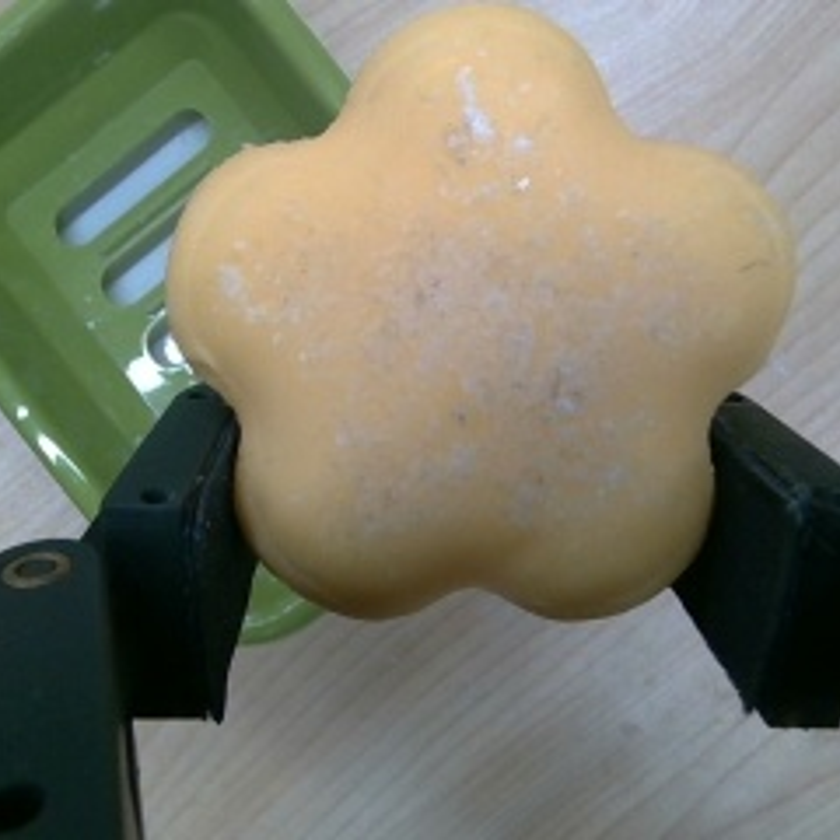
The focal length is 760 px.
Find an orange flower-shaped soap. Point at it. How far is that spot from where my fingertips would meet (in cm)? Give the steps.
Where the fingertips would meet: pixel (443, 470), depth ≈ 11.4 cm
Orange flower-shaped soap: pixel (477, 281), depth ≈ 7.0 cm
Ahead = object depth - fingertip depth = 7.0 - 11.4 = -4.4 cm
Right of the fingertips ≈ 0.0 cm
Down from the fingertips ≈ -2.0 cm
Distance = √(ahead² + right² + down²) = √((-4.4)² + 0.0² + (-2.0)²) = 4.8 cm
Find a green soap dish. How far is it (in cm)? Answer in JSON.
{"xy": [40, 155], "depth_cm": 17.3}
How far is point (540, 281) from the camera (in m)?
0.070
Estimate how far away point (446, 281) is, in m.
0.071
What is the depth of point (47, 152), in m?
0.173
